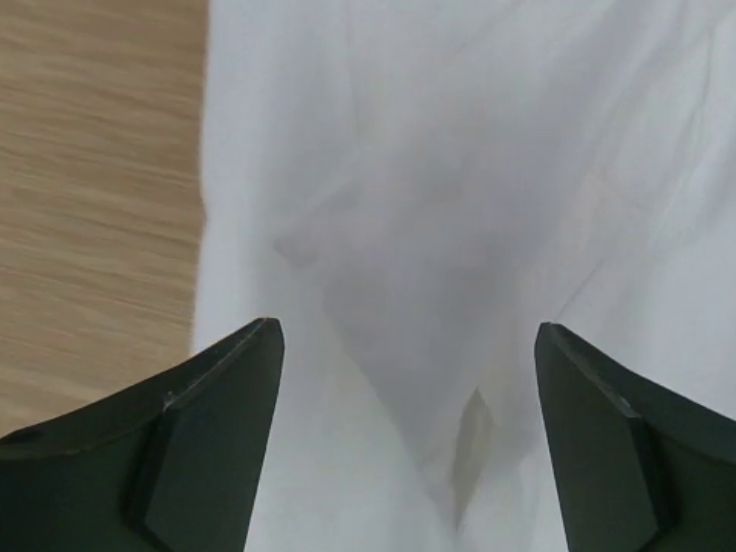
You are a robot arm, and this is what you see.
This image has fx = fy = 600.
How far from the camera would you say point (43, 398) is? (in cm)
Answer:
around 20.9 cm
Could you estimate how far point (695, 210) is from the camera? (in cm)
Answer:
around 18.0 cm
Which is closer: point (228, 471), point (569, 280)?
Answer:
point (228, 471)
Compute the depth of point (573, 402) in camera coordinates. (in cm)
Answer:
around 11.4 cm
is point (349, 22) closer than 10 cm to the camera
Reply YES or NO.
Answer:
NO
